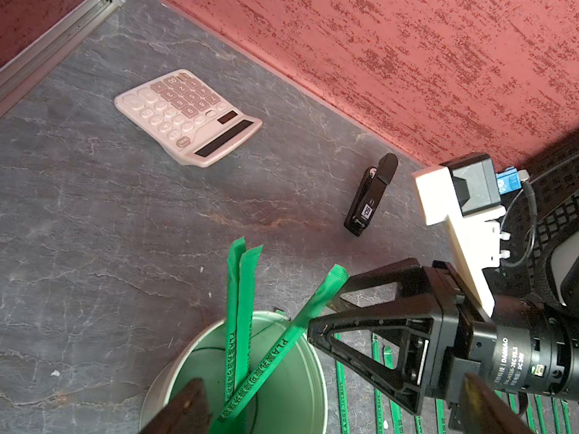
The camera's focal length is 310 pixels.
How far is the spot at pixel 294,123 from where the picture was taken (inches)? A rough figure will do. The depth is 22 in.
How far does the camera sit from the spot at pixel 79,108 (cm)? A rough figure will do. Its depth is about 40 cm.
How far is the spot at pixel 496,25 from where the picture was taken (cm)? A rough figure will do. About 45 cm from the camera.
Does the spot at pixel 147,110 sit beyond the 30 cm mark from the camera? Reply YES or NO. YES
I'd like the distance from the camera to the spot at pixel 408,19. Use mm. The depth is 478 mm.
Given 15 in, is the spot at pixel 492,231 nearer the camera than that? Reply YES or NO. YES
